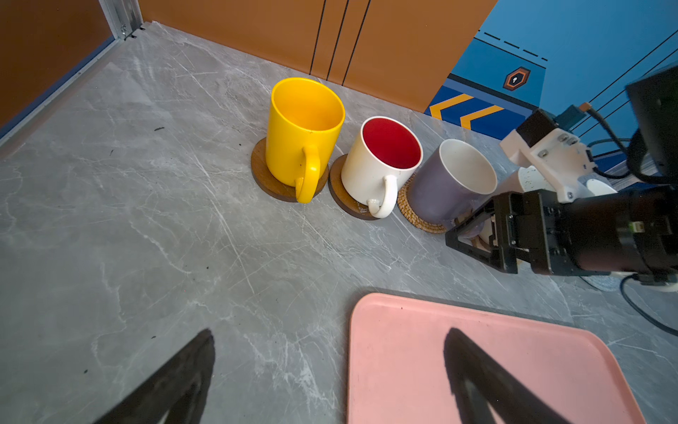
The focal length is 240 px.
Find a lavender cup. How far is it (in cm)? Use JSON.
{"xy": [451, 184], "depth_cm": 29.6}
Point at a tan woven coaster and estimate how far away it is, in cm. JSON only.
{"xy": [411, 215], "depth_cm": 36.1}
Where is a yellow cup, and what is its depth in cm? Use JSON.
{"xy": [304, 131], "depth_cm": 23.4}
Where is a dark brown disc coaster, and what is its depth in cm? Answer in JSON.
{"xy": [267, 179], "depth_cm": 31.1}
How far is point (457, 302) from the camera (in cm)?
31.2
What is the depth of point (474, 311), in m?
0.297
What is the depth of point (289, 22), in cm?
43.8
